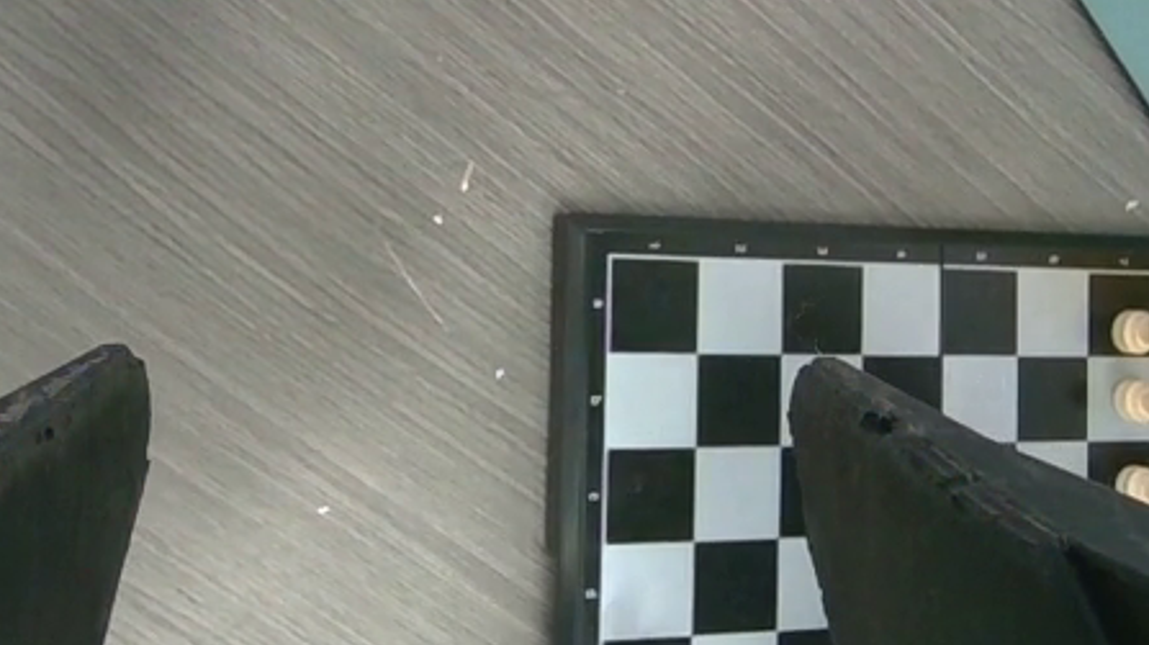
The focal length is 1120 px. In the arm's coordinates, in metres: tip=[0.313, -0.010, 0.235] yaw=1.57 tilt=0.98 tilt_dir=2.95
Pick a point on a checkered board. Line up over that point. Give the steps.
Checkered board: pixel (700, 304)
Spot straight below the gripper: (291, 350)
Gap right in the image ≈ 0.134 m
Gap up in the image ≈ 0.015 m
Image right, in the arm's axes = (cos(yaw), sin(yaw)) = (cos(1.57), sin(1.57)) = (0.001, 1.000)
Image up, in the arm's axes = (-sin(yaw), cos(yaw)) = (-1.000, 0.001)
Move = gap right * image right + gap up * image up = 0.134 * (0.001, 1.000) + 0.015 * (-1.000, 0.001) = (-0.015, 0.134) m
Goal = tip + move = (0.313, -0.010) + (-0.015, 0.134) = (0.298, 0.124) m
Length of the move = sqrt((-0.015)^2 + 0.134^2) = 0.135 m
Already lined up (within 0.02 m)? 0.135 >= 0.02, so no
